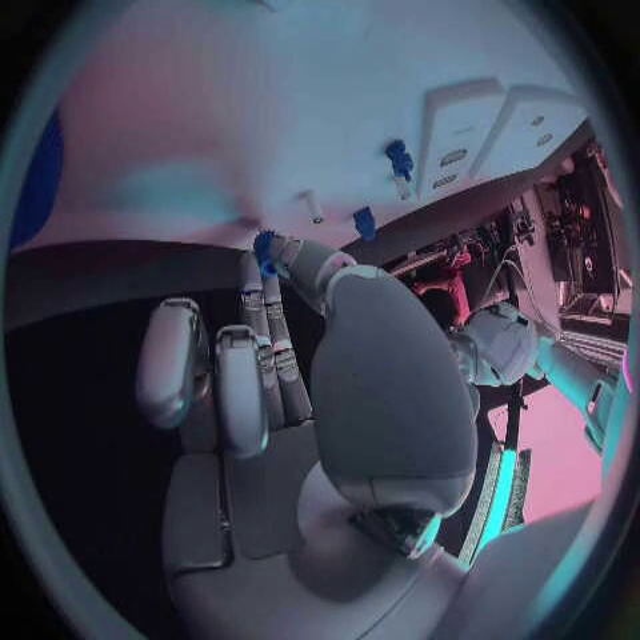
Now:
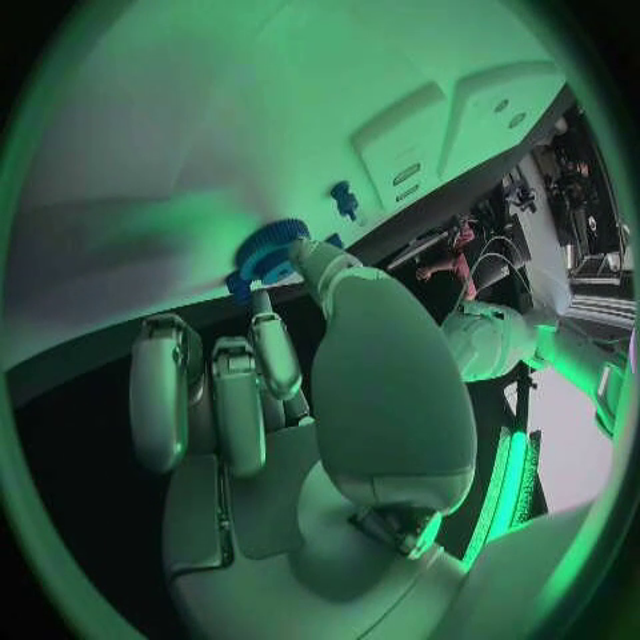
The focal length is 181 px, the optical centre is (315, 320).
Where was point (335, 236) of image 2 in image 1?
[366, 210]
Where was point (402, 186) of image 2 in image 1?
[445, 169]
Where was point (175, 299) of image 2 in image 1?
[184, 229]
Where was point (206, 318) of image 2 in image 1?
[209, 276]
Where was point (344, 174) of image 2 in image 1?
[406, 132]
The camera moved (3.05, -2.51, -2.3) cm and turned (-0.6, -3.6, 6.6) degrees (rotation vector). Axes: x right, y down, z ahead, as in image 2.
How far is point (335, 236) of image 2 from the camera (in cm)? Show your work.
Same point in image 1: (366, 210)
Lens distortion: too large to triangulate
Estimated depth ≈ 18.2 cm
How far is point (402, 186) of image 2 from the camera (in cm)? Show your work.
Same point in image 1: (445, 169)
Lens distortion: too large to triangulate
Estimated depth ≈ 12.2 cm
